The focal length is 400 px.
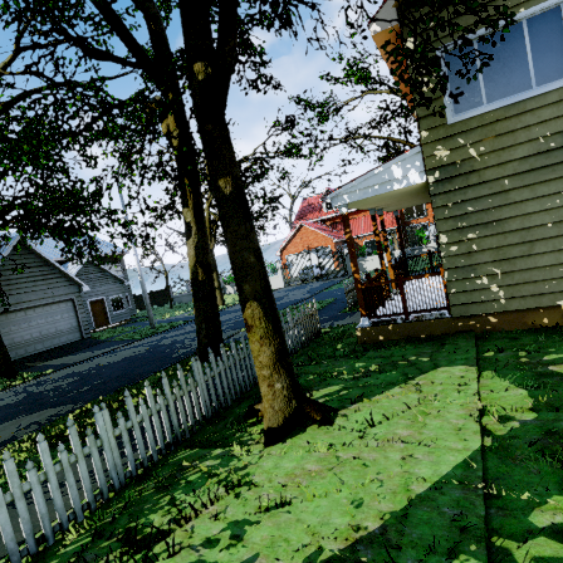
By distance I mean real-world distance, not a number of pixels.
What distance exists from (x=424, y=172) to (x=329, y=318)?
6901 mm

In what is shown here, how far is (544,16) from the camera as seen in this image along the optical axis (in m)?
7.50

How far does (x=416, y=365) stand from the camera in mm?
7074

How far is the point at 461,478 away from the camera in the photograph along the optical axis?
366 cm

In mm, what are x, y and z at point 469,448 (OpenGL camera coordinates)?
(1857, -1681, -4133)

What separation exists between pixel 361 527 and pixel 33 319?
21.7m

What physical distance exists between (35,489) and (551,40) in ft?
32.9

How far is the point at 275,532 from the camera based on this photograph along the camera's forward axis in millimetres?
3340

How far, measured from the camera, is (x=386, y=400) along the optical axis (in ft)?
19.0

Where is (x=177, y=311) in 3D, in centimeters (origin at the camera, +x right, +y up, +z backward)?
(-831, -240, -3108)

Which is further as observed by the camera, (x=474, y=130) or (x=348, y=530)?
(x=474, y=130)

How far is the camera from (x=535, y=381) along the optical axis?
557 centimetres

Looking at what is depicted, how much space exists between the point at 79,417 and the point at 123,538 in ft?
18.3

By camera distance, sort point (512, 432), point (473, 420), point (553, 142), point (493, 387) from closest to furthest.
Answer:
1. point (512, 432)
2. point (473, 420)
3. point (493, 387)
4. point (553, 142)

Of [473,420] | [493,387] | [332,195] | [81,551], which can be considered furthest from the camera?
[332,195]

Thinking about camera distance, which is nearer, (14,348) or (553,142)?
(553,142)

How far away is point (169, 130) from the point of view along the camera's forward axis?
1249cm

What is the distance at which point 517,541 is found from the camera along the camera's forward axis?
2.89 metres

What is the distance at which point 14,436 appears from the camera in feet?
26.7

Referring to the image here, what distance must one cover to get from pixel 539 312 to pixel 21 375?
59.4 ft

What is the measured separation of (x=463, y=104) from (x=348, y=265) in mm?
26517

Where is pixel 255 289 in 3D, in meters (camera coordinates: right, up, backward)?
(-0.36, -0.12, -5.23)

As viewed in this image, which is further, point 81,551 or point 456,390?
point 456,390
